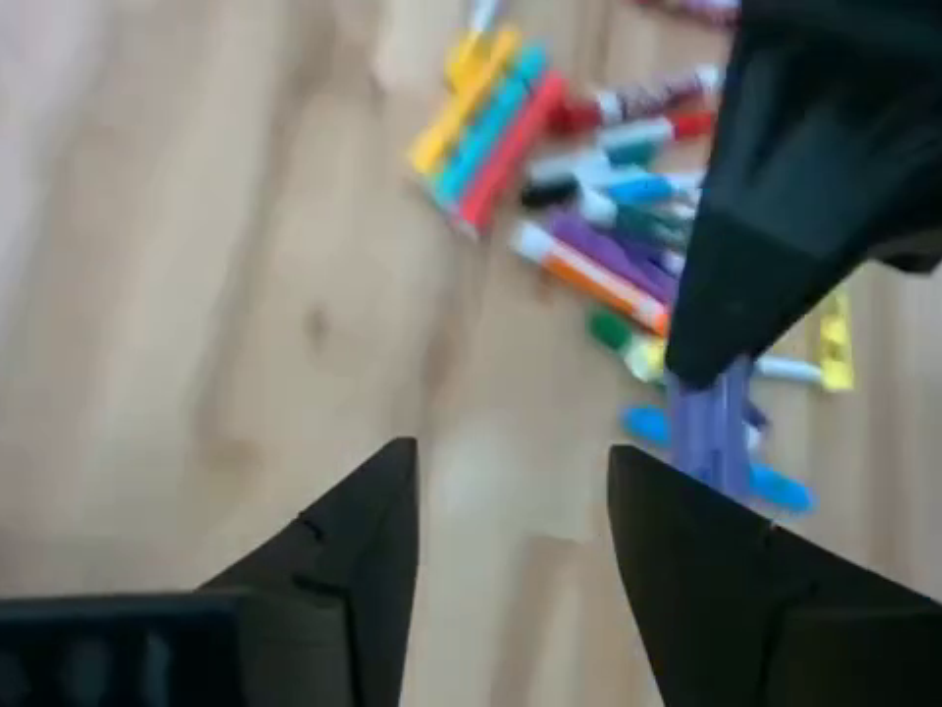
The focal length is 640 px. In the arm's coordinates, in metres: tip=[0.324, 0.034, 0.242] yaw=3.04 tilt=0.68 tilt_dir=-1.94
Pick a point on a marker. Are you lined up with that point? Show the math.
Marker: at (534, 244)
Spot straight below the gripper: (391, 528)
Offset right in the image ≈ 0.074 m
Offset up in the image ≈ 0.156 m
Image right, in the arm's axes = (cos(yaw), sin(yaw)) = (cos(3.04), sin(3.04)) = (-0.995, 0.101)
Image up, in the arm's axes = (-sin(yaw), cos(yaw)) = (-0.101, -0.995)
Move = offset right × image right + offset up × image up = 0.074 × (-0.995, 0.101) + 0.156 × (-0.101, -0.995) = (-0.089, -0.148) m
Target = tip + move = (0.324, 0.034) + (-0.089, -0.148) = (0.235, -0.114) m
Distance to move = √((-0.089)² + (-0.148)²) = 0.173 m
Lined up (within 0.02 m)? 0.173 ≥ 0.02, so no
